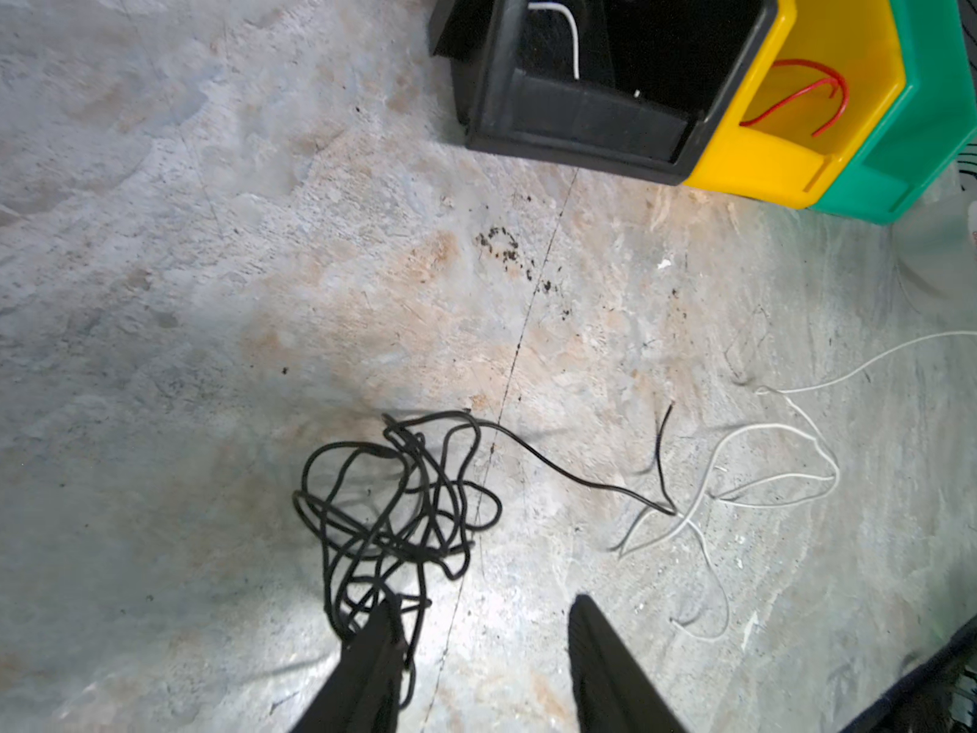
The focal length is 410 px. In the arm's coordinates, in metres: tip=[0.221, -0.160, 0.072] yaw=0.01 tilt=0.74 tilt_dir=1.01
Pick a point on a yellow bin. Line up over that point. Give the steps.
Yellow bin: pixel (768, 161)
Spot straight below the gripper: (400, 546)
Error right in the picture ≈ 0.186 m
Error up in the picture ≈ 0.174 m
Picture right, in the arm's axes = (cos(yaw), sin(yaw)) = (cos(0.01), sin(0.01)) = (1.000, 0.010)
Picture up, in the arm's axes = (-sin(yaw), cos(yaw)) = (-0.010, 1.000)
Move = error right * picture right + error up * picture up = 0.186 * (1.000, 0.010) + 0.174 * (-0.010, 1.000) = (0.184, 0.176) m
Target = tip + move = (0.221, -0.160) + (0.184, 0.176) = (0.405, 0.016) m
Distance to move = sqrt(0.184^2 + 0.176^2) = 0.255 m
Lined up before the move (within 0.02 m)? 0.255 >= 0.02, so no
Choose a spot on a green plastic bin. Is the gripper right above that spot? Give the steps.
Green plastic bin: pixel (930, 123)
Spot straight below the gripper: (400, 546)
Error right in the picture ≈ 0.354 m
Error up in the picture ≈ 0.239 m
Picture right, in the arm's axes = (cos(yaw), sin(yaw)) = (cos(0.01), sin(0.01)) = (1.000, 0.010)
Picture up, in the arm's axes = (-sin(yaw), cos(yaw)) = (-0.010, 1.000)
Move = error right * picture right + error up * picture up = 0.354 * (1.000, 0.010) + 0.239 * (-0.010, 1.000) = (0.352, 0.243) m
Target = tip + move = (0.221, -0.160) + (0.352, 0.243) = (0.573, 0.083) m
Distance to move = sqrt(0.352^2 + 0.243^2) = 0.428 m
Lined up (within 0.02 m)? 0.428 >= 0.02, so no
